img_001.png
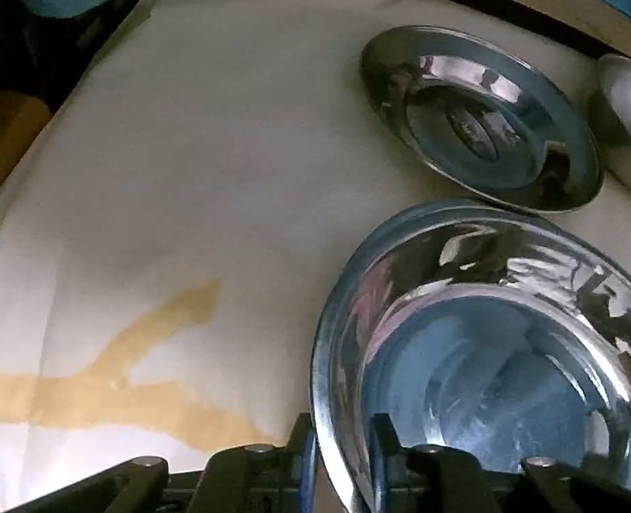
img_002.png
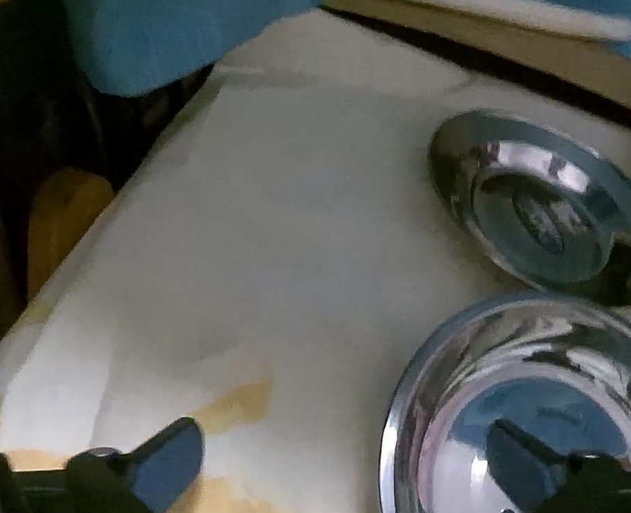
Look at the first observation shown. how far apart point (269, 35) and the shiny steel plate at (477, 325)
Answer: Roughly 8.1 inches.
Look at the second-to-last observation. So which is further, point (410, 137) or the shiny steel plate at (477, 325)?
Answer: Point (410, 137).
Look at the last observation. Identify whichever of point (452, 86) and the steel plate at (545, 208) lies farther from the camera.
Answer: Point (452, 86).
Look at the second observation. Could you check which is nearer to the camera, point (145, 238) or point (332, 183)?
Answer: Point (145, 238).
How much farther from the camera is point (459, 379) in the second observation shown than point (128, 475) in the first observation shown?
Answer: 4.1 inches.
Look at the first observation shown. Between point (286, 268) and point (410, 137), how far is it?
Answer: Roughly 3.8 inches.
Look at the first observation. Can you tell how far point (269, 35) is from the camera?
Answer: Roughly 11.4 inches.
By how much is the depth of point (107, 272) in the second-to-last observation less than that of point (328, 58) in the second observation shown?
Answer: 4.5 inches.
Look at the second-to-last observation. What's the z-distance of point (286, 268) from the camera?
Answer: Roughly 8.5 inches.
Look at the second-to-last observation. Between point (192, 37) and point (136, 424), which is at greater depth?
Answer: Point (192, 37).
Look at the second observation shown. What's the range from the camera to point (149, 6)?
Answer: Roughly 7.2 inches.
